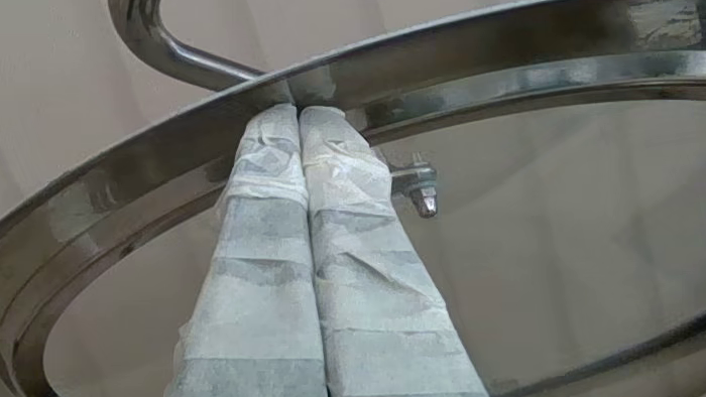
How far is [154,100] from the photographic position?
346mm

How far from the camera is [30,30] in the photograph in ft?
1.02

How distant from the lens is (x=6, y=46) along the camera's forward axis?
0.31 metres

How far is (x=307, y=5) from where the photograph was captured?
1.187 feet

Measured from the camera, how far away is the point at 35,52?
31.4 cm

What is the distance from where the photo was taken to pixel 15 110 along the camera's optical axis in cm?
31.8

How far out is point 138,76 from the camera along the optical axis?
338 millimetres

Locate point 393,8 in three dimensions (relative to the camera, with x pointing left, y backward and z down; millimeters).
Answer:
(-22, -383, -109)

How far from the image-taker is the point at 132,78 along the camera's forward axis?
1.107 ft

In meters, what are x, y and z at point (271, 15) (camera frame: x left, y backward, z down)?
(0.045, -0.356, -0.101)

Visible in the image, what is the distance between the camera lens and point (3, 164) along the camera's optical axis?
32.4 cm
